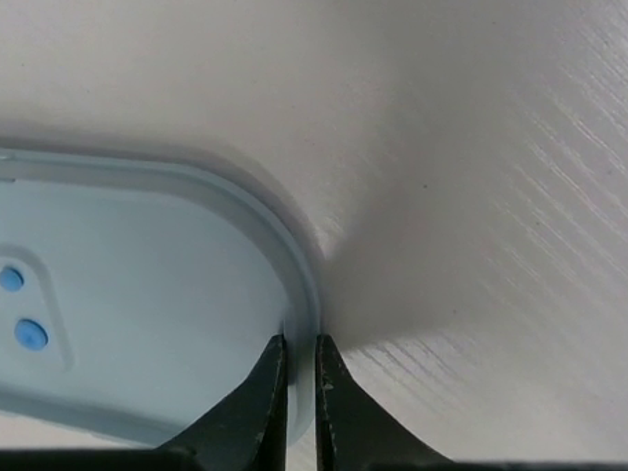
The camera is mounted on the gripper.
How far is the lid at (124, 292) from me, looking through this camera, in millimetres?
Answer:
152 mm
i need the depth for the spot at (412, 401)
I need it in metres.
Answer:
0.147 m
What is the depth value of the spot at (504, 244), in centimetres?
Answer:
11.9 cm
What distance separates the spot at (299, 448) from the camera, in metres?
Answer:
0.085 m
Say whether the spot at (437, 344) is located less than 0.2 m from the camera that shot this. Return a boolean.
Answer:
true
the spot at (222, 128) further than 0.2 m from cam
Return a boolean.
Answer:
false
